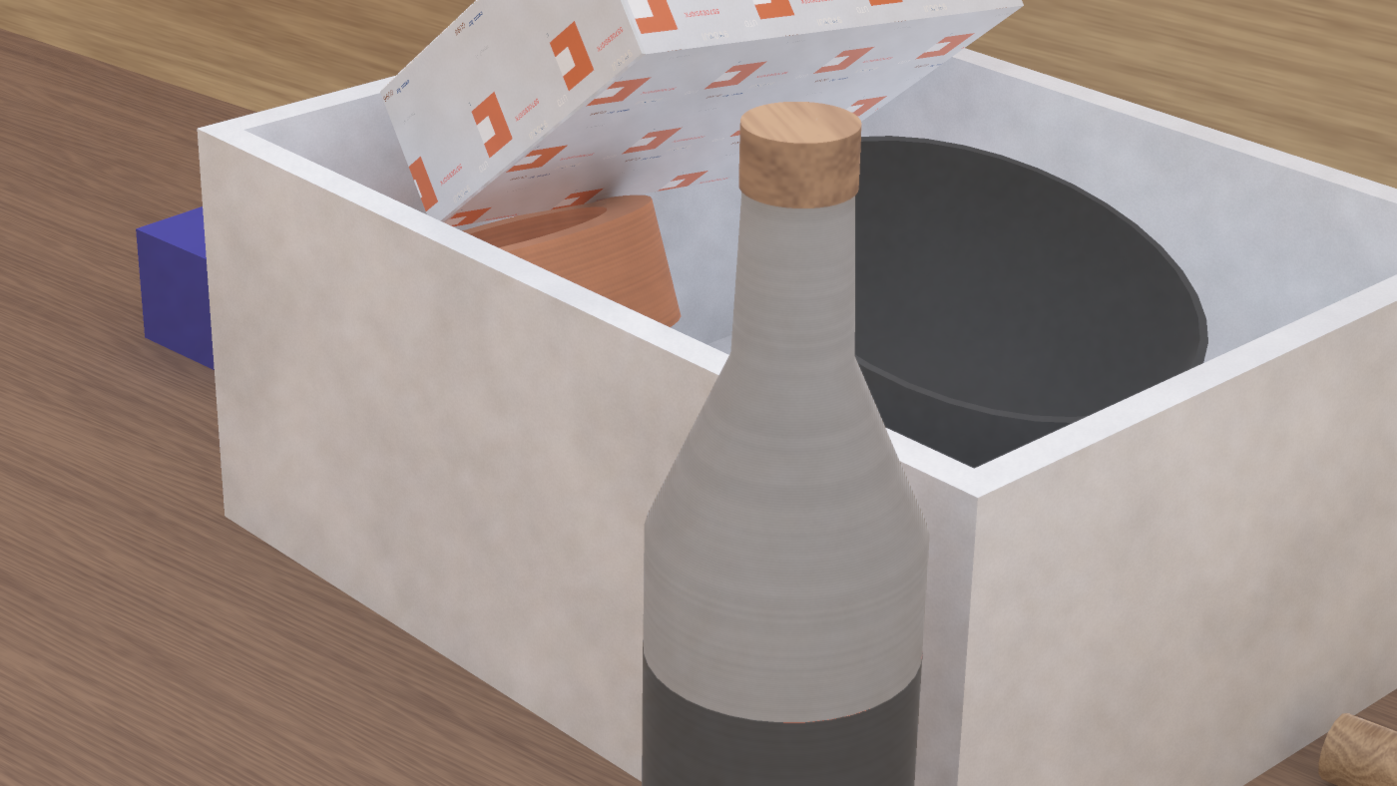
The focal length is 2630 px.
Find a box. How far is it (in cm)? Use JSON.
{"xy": [643, 90], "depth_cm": 94.5}
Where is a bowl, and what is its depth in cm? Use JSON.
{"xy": [1005, 299], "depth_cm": 95.1}
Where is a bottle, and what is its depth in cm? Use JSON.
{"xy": [786, 511], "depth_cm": 66.4}
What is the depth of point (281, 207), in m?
0.98
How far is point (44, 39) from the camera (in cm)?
173.1
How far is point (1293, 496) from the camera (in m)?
0.88
